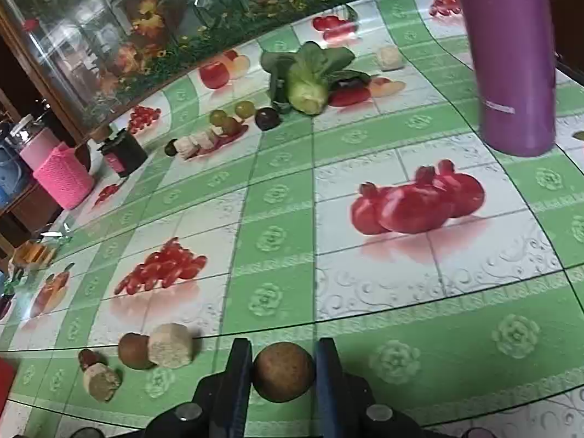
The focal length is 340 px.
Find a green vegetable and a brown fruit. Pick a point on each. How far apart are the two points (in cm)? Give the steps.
Green vegetable: pixel (301, 78), depth ~ 32.2 cm
Brown fruit: pixel (282, 367), depth ~ 11.4 cm
Difference across the image ~ 23.7 cm
Depth difference = 32.2 - 11.4 = 20.8 cm
Total distance = sqrt(difference across the image**2 + depth difference**2) = sqrt(23.7**2 + 20.8**2) = 31.5 cm
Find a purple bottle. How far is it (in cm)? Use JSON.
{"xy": [523, 38], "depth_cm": 12.1}
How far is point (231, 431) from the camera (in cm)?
7.5
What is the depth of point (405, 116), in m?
0.264
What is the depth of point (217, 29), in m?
1.039
